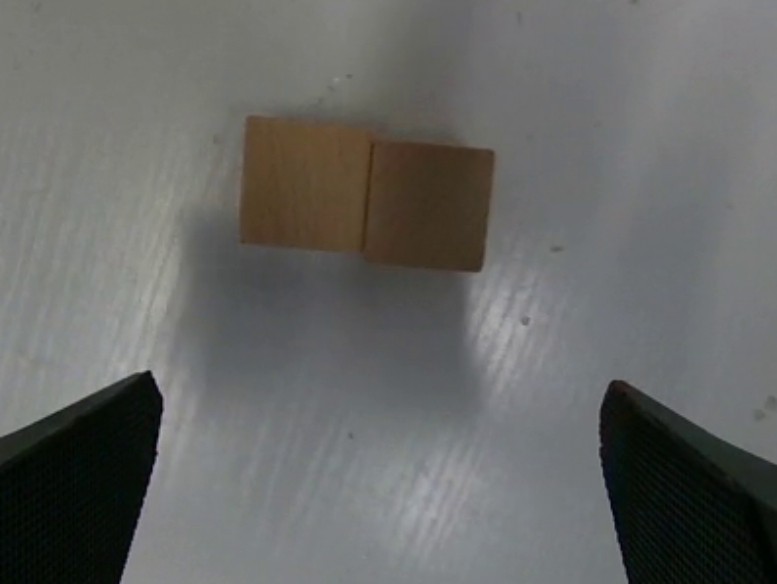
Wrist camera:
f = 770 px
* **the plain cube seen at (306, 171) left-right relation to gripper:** Left
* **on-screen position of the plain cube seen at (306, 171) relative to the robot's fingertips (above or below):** Above
